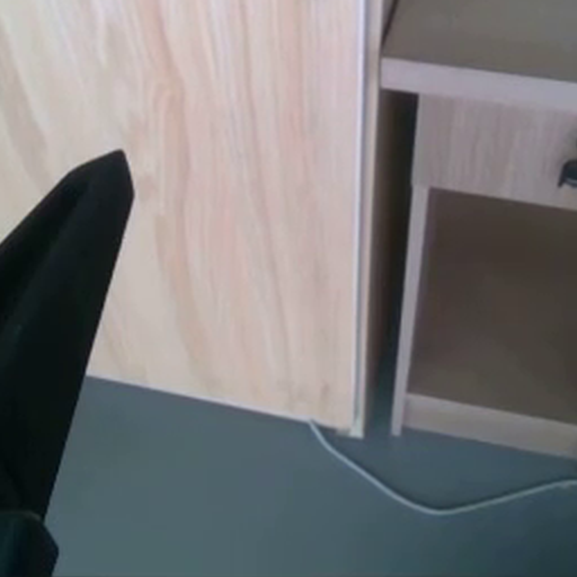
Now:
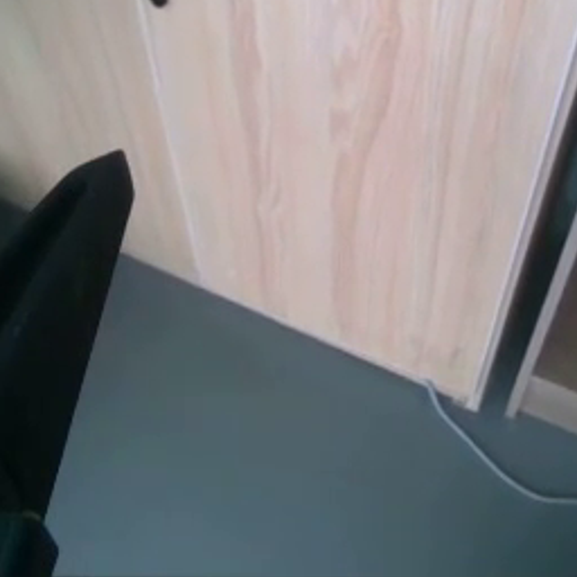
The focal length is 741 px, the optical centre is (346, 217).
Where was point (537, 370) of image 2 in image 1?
[411, 388]
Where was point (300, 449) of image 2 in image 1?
[186, 519]
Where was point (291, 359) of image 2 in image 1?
[163, 424]
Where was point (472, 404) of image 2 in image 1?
[355, 431]
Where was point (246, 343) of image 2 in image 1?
[112, 417]
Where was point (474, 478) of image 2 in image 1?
[369, 508]
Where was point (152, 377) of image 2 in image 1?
hidden
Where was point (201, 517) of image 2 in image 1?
out of view
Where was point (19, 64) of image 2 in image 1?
out of view
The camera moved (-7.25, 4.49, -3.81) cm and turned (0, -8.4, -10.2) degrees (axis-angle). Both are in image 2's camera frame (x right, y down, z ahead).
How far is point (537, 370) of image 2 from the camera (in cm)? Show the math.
In image 1: (411, 388)
Lens distortion: small
Corrected for the turn = (411, 388) rotated by (0, 8.4, 10.2) degrees = (490, 410)
Shift in x = 490 − 537 = -47 px
Pixels from centre = 490 − 346 = 144 px
Depth = (focal length × move right − pixels from centre × move ahead) / shift = (741 × (-7.25) − 144 × (-3.81)) / (-47) = (-5372.25 − (-548.64)) / (-47) = -4823.61 / (-47) = 102.6 cm
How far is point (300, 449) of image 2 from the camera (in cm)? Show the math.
In image 1: (186, 519)
Lens distortion: small
Corrected for the turn = (186, 519) rotated by (0, 8.4, 10.2) degrees = (247, 489)
Shift in x = 247 − 300 = -53 px
Pixels from centre = 247 − 346 = -99 px
Depth = (focal length × move right − pixels from centre × move ahead) / shift = (741 × (-7.25) − (-99) × (-3.81)) / (-53) = (-5372.25 − 377.19) / (-53) = -5749.44 / (-53) = 108.5 cm
